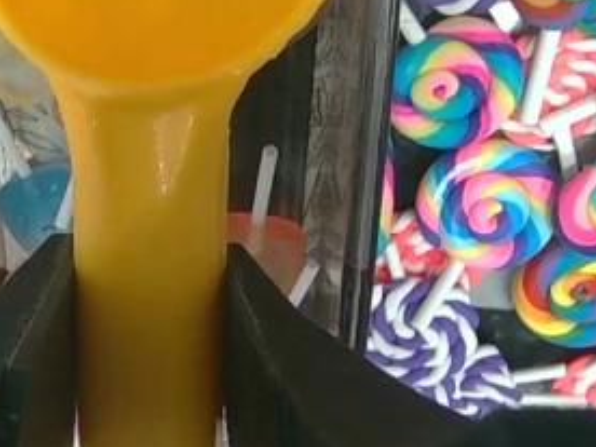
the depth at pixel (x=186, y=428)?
I'd say 12.4 cm.
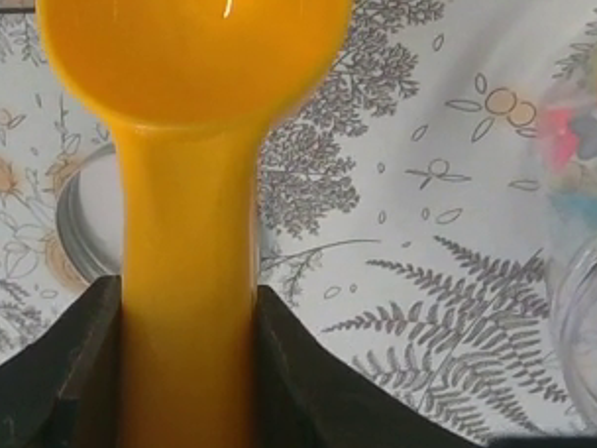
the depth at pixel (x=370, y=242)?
I'd say 30.0 cm.
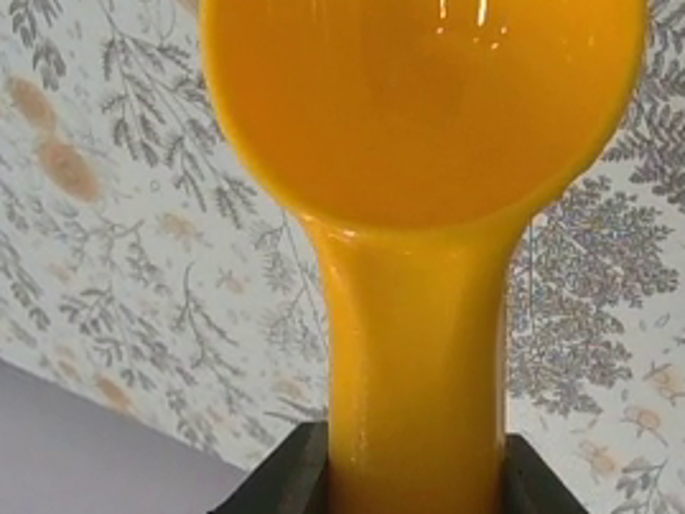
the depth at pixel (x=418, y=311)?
I'd say 11.9 cm.
